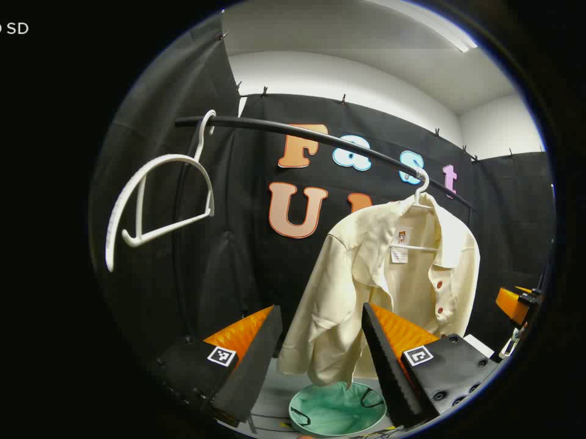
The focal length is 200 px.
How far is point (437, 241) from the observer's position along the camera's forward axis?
12.40 inches

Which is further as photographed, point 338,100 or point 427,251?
point 338,100

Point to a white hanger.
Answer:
[420,188]

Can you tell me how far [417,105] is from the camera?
3.248 ft

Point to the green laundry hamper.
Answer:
(337, 413)

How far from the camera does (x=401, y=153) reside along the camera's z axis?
0.918 metres

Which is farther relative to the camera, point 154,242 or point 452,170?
point 452,170

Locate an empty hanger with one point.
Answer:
(160, 201)

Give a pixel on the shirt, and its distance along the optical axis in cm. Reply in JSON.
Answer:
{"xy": [386, 287], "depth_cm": 30.3}

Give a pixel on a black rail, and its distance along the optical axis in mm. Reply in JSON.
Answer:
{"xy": [298, 131], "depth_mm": 246}

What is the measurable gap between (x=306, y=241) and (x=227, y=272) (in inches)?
19.27

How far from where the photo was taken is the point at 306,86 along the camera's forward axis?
1.031m

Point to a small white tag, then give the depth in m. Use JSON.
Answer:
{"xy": [399, 257], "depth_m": 0.335}

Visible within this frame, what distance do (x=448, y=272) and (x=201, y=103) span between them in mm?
1147

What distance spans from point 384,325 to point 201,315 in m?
1.090

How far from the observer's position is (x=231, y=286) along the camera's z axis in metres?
1.025

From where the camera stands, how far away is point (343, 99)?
0.989m

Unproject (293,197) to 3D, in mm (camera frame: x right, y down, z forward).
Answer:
(3, -127, 973)

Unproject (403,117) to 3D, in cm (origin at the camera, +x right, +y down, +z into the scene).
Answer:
(72.3, -81.5, 100.7)

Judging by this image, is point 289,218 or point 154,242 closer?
point 154,242

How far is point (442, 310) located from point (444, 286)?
0.064 metres

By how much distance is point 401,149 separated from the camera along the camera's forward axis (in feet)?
3.022

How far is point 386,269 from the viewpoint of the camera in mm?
331
